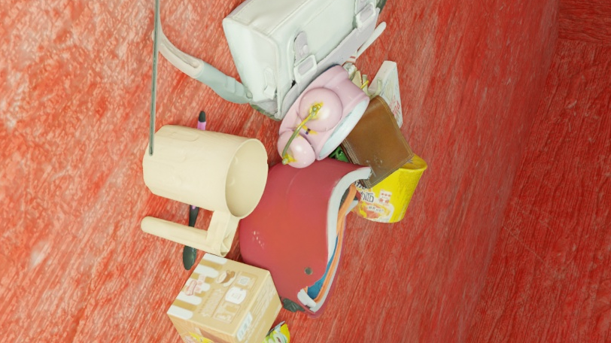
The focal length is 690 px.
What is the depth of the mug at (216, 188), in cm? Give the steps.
Opposite edges: (203, 130), (204, 252)
Physical size ≈ 12.7 cm
Size in pixels = √((204 - 203)² + (252 - 130)²) = 122 px
Depth = focal length × physical size / size in pixels = 690 × 12.7 / 122 = 71.8 cm
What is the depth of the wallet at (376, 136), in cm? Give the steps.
Opposite edges: (369, 101), (403, 165)
Physical size ≈ 11.6 cm
Size in pixels = √((403 - 369)² + (165 - 101)²) = 72 px
Depth = focal length × physical size / size in pixels = 690 × 11.6 / 72 = 111.2 cm
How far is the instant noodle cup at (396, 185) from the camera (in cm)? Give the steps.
Opposite edges: (415, 154), (383, 223)
Physical size ≈ 13.4 cm
Size in pixels = √((415 - 383)² + (223 - 154)²) = 76 px
Depth = focal length × physical size / size in pixels = 690 × 13.4 / 76 = 121.7 cm
